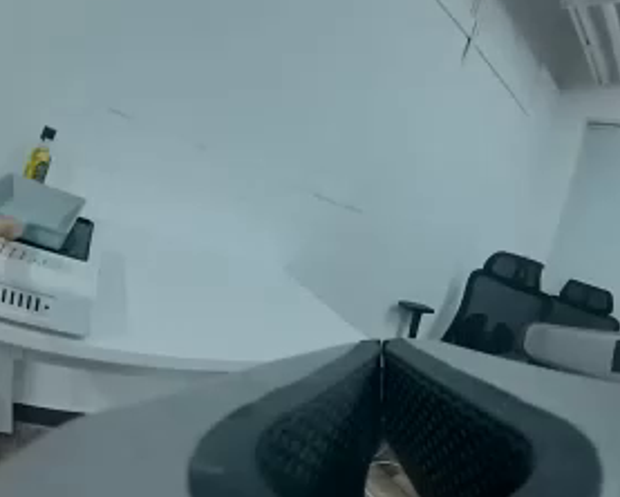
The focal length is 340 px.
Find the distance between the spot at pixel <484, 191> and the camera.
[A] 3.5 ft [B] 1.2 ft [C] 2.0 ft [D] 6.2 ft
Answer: [D] 6.2 ft
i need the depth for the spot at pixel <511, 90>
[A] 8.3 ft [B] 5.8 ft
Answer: [B] 5.8 ft
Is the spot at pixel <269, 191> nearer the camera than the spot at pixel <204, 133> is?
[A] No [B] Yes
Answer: [A] No
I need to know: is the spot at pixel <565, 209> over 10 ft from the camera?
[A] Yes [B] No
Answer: [B] No
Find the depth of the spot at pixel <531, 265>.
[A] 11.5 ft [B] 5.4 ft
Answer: [B] 5.4 ft
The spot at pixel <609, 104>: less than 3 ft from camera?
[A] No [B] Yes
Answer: [A] No
